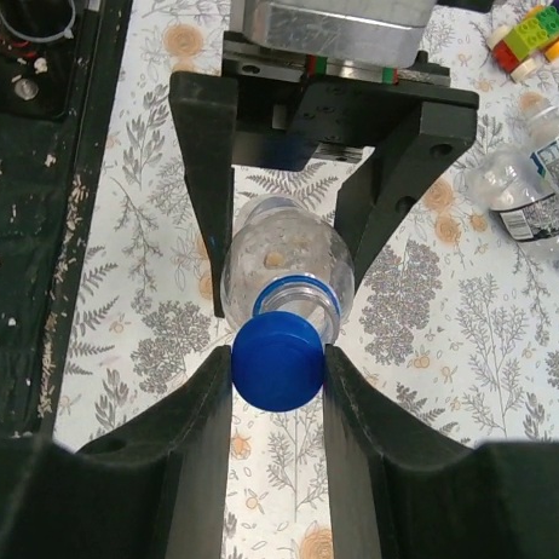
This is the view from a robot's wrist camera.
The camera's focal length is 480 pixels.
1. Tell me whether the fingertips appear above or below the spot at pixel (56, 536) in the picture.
above
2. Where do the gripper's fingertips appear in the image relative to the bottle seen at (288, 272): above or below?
below
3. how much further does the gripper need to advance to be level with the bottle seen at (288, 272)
3.9cm
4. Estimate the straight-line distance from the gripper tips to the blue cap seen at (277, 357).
0.6cm
